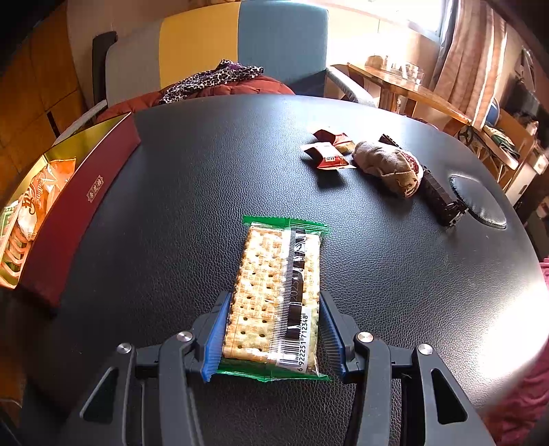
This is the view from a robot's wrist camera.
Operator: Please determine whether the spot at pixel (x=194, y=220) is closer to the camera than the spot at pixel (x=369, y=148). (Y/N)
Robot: Y
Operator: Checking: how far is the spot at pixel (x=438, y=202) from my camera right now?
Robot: 17.8 cm
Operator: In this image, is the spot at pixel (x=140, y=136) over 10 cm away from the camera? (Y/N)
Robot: Y
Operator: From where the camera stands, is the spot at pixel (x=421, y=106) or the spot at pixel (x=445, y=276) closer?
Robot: the spot at pixel (x=445, y=276)
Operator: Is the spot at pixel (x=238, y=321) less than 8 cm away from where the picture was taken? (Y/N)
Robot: N
